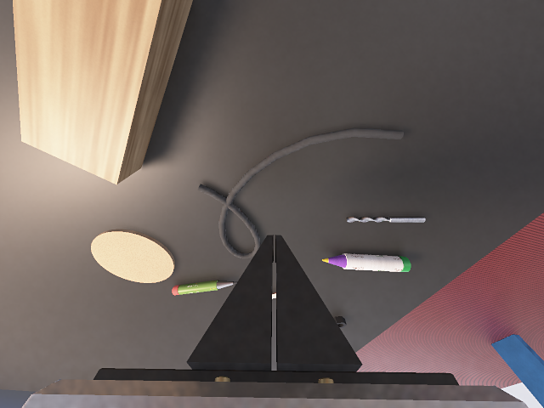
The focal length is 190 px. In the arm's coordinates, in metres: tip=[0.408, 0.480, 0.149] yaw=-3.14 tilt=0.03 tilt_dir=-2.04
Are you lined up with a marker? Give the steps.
Marker: pixel (371, 262)
Where the gripper would land: (273, 200)
Gap right in the picture ≈ 0.114 m
Gap up in the picture ≈ -0.076 m
Picture right, in the arm's axes = (cos(yaw), sin(yaw)) = (cos(-3.14), sin(-3.14)) = (-1.000, -0.002)
Picture up, in the arm's axes = (-sin(yaw), cos(yaw)) = (0.002, -1.000)
Move = gap right × picture right + gap up × picture up = 0.114 × (-1.000, -0.002) + (-0.076) × (0.002, -1.000) = (-0.114, 0.076) m
New position = tip + move = (0.408, 0.480) + (-0.114, 0.076) = (0.294, 0.556) m
Length of the move = √((-0.114)² + 0.076²) = 0.137 m
Lined up (within 0.02 m)? 0.137 ≥ 0.02, so no
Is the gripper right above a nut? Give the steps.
Nut: pixel (340, 321)
Where the gripper would land: (273, 200)
Gap right in the picture ≈ 0.111 m
Gap up in the picture ≈ -0.233 m
Picture right, in the arm's axes = (cos(yaw), sin(yaw)) = (cos(-3.14), sin(-3.14)) = (-1.000, -0.002)
Picture up, in the arm's axes = (-sin(yaw), cos(yaw)) = (0.002, -1.000)
Move = gap right × picture right + gap up × picture up = 0.111 × (-1.000, -0.002) + (-0.233) × (0.002, -1.000) = (-0.111, 0.233) m
New position = tip + move = (0.408, 0.480) + (-0.111, 0.233) = (0.297, 0.713) m
Length of the move = √((-0.111)² + 0.233²) = 0.258 m
Lined up (within 0.02 m)? 0.258 ≥ 0.02, so no
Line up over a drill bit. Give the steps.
Drill bit: pixel (388, 219)
Where the gripper would land: (273, 200)
Gap right in the picture ≈ 0.121 m
Gap up in the picture ≈ -0.021 m
Picture right, in the arm's axes = (cos(yaw), sin(yaw)) = (cos(-3.14), sin(-3.14)) = (-1.000, -0.002)
Picture up, in the arm's axes = (-sin(yaw), cos(yaw)) = (0.002, -1.000)
Move = gap right × picture right + gap up × picture up = 0.121 × (-1.000, -0.002) + (-0.021) × (0.002, -1.000) = (-0.121, 0.021) m
New position = tip + move = (0.408, 0.480) + (-0.121, 0.021) = (0.287, 0.501) m
Length of the move = √((-0.121)² + 0.021²) = 0.123 m
Already lined up (within 0.02 m)? 0.123 ≥ 0.02, so no
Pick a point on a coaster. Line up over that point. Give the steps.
Coaster: pixel (133, 256)
Where the gripper would land: (273, 200)
Gap right in the picture ≈ -0.171 m
Gap up in the picture ≈ -0.077 m
Picture right, in the arm's axes = (cos(yaw), sin(yaw)) = (cos(-3.14), sin(-3.14)) = (-1.000, -0.002)
Picture up, in the arm's axes = (-sin(yaw), cos(yaw)) = (0.002, -1.000)
Move = gap right × picture right + gap up × picture up = -0.171 × (-1.000, -0.002) + (-0.077) × (0.002, -1.000) = (0.171, 0.077) m
New position = tip + move = (0.408, 0.480) + (0.171, 0.077) = (0.579, 0.557) m
Length of the move = √(0.171² + 0.077²) = 0.188 m
Already lined up (within 0.02 m)? 0.188 ≥ 0.02, so no
